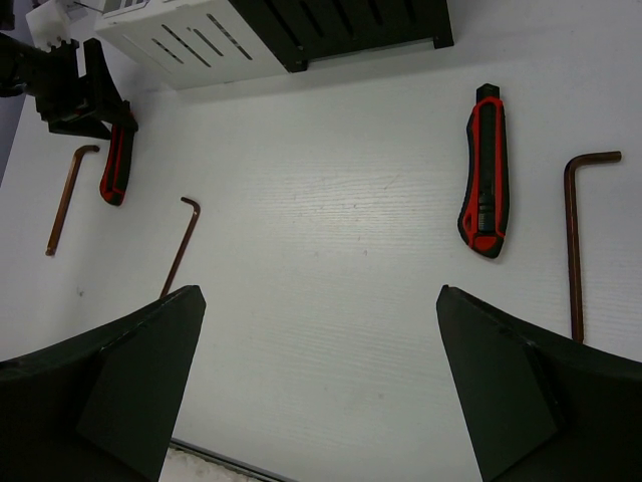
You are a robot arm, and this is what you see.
### Locate a red-and-black utility knife with one point.
<484, 171>

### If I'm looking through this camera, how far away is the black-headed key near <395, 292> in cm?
can't see any black-headed key

### Point to a copper hex key, then give the depth in cm.
<574, 242>, 31.1 centimeters

